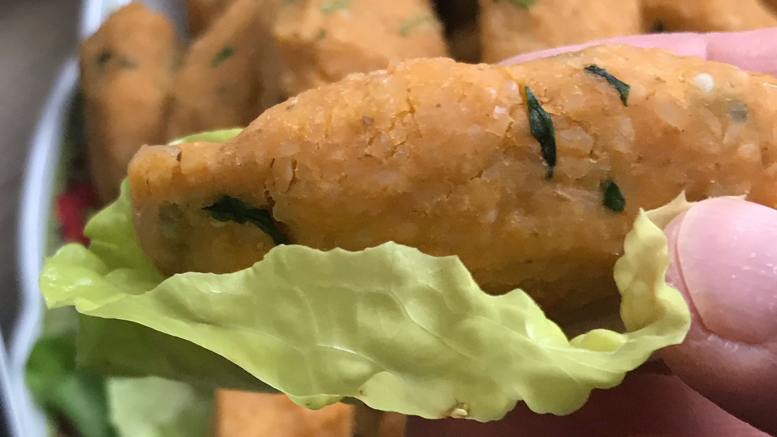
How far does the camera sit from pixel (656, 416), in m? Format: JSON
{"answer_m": 0.231}
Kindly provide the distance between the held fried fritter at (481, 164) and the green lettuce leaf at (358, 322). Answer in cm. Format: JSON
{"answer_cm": 2.1}
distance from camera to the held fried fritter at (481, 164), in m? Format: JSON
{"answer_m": 0.163}
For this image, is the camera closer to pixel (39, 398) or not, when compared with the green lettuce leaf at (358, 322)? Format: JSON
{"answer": false}
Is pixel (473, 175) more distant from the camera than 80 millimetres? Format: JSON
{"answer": true}
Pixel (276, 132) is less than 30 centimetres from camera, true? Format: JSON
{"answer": true}
